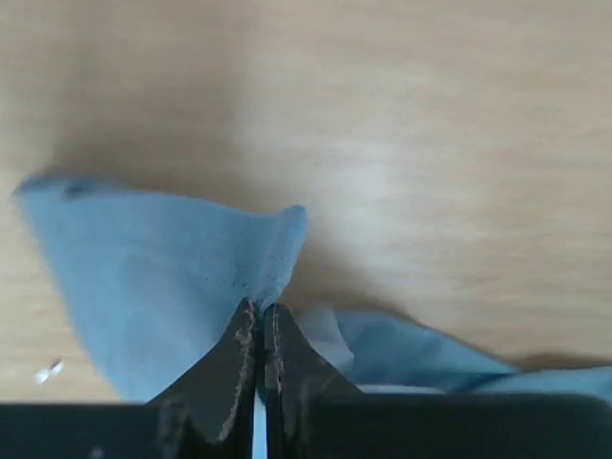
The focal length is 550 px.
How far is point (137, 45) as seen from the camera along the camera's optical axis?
274 mm

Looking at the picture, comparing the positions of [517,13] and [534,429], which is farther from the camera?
[517,13]

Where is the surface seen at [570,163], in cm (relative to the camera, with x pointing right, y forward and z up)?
(16.6, 35.3, 4.1)

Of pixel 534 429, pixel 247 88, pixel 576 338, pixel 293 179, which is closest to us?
pixel 534 429

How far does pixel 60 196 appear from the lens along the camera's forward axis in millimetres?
266

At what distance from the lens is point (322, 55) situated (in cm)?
29.7

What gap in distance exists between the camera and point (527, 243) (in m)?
0.365

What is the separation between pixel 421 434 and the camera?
3.3 centimetres

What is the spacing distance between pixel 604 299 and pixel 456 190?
0.492 ft

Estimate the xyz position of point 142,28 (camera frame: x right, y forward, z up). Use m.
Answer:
(-0.082, 0.272, 0.101)

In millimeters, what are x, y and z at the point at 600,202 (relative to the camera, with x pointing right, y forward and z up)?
(193, 368, 17)

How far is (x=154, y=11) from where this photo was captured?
271 millimetres

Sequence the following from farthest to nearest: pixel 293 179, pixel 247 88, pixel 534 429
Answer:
pixel 293 179 → pixel 247 88 → pixel 534 429

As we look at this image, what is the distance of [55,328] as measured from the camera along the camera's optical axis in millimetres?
311

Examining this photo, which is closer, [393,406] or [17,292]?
[393,406]

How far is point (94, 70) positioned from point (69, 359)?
0.554ft

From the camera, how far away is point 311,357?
102 mm

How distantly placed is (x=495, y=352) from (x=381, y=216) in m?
0.139

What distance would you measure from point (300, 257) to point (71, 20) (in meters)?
0.176

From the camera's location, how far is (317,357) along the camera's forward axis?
0.102 metres

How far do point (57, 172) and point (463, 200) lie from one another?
23.7 centimetres

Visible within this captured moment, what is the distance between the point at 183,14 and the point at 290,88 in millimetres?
67
